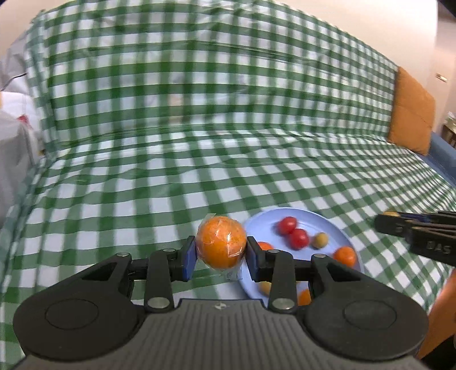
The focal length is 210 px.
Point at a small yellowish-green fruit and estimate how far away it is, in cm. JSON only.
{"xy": [320, 240], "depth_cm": 30.0}
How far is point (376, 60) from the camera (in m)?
0.636
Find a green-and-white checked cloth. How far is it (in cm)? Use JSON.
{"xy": [171, 142], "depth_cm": 49.4}
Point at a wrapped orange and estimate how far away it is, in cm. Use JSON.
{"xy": [221, 242], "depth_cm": 13.0}
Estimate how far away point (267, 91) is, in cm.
56.8
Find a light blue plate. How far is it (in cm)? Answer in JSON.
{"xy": [313, 219], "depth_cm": 33.7}
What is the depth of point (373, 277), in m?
0.263
